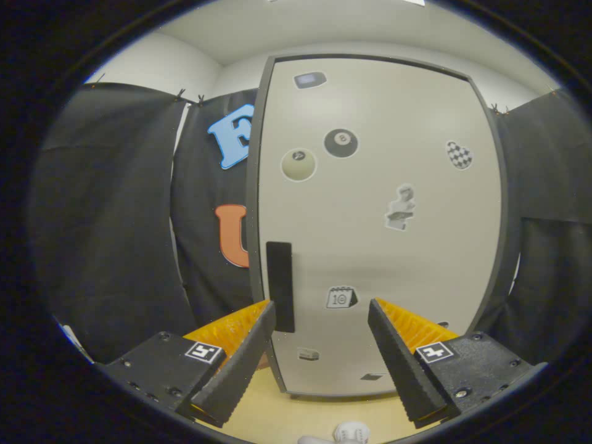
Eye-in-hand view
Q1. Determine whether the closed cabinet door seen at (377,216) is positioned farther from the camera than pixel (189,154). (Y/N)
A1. N

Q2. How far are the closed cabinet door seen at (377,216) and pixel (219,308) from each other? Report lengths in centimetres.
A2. approximately 101.2 cm

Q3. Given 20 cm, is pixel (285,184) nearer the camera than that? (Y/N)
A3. N

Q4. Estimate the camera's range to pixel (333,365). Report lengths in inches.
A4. approximately 10.6 in

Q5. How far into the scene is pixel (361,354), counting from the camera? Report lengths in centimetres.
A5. approximately 25.6 cm

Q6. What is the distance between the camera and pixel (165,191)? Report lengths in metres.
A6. approximately 0.841 m

